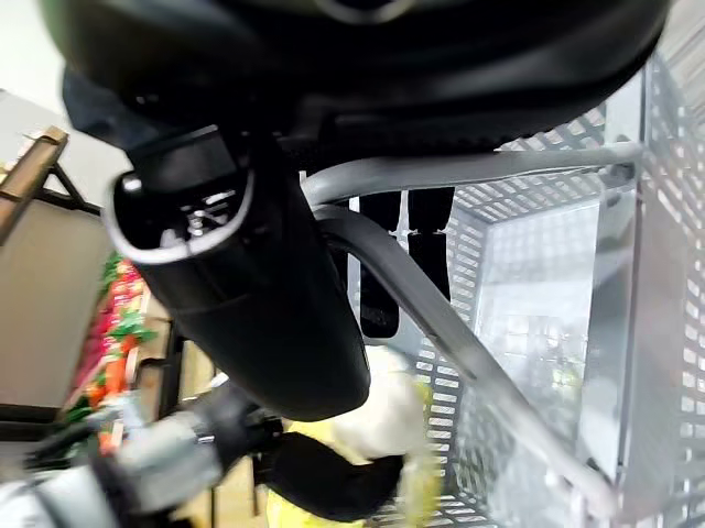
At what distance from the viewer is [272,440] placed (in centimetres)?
22.0

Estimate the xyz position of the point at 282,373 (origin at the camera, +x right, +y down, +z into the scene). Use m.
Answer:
(-0.015, 0.022, 0.074)

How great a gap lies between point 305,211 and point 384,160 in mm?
27

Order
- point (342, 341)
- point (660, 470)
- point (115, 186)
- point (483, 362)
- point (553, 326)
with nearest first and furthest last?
point (115, 186) → point (342, 341) → point (483, 362) → point (660, 470) → point (553, 326)

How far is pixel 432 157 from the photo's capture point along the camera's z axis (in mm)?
81

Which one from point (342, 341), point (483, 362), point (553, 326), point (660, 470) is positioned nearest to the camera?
point (342, 341)

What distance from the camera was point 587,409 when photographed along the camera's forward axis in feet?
0.54

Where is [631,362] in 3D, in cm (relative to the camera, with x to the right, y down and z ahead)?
(12.8, 4.0, 15.3)

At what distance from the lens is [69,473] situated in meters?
0.18

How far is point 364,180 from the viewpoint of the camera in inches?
3.17

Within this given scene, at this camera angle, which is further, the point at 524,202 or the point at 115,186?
the point at 524,202

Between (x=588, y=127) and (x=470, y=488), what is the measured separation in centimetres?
37.3

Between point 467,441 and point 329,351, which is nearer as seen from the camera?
point 329,351

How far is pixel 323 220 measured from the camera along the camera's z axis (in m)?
0.09

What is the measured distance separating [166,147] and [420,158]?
0.176 feet

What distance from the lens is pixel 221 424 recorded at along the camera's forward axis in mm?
211

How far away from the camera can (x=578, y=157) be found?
138 millimetres

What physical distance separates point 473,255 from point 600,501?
282mm

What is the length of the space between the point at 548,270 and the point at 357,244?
1.110 feet

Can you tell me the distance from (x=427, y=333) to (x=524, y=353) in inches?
12.65

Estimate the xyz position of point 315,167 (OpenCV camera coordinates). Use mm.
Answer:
(-8, -25, 78)

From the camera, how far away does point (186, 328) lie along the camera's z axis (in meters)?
0.07

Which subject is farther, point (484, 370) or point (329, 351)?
point (484, 370)
